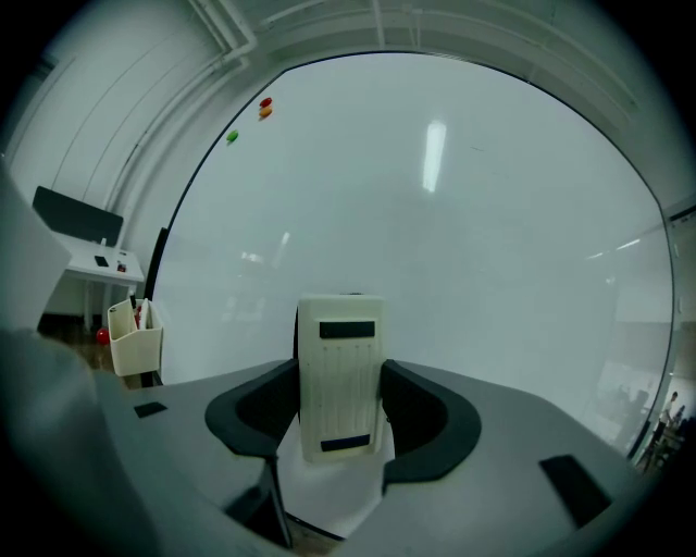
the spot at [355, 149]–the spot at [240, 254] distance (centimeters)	16.8
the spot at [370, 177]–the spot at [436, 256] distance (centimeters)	9.2
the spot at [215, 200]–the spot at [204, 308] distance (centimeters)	16.2
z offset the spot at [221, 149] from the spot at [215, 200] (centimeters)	3.4
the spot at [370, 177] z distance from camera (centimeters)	13.9
